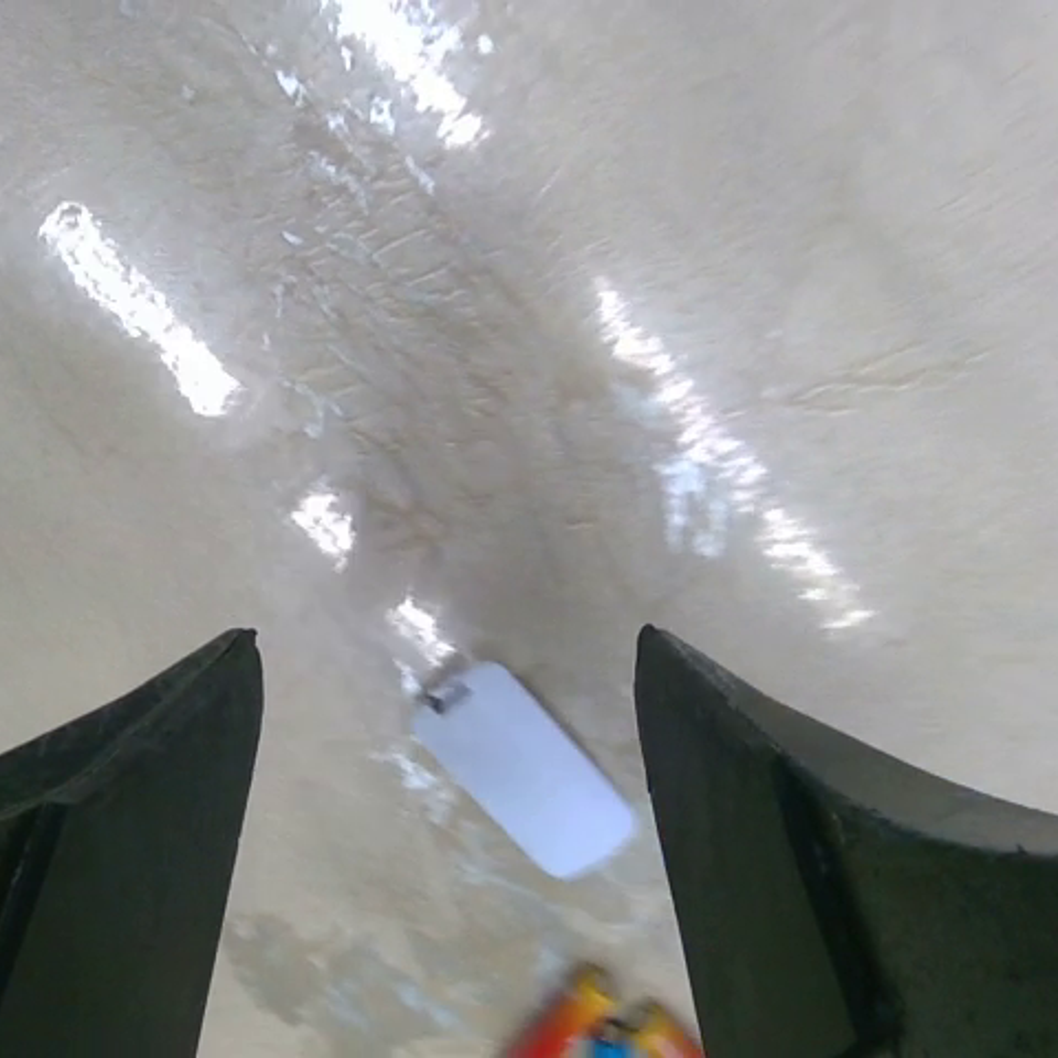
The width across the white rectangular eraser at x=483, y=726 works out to 2.8 cm.
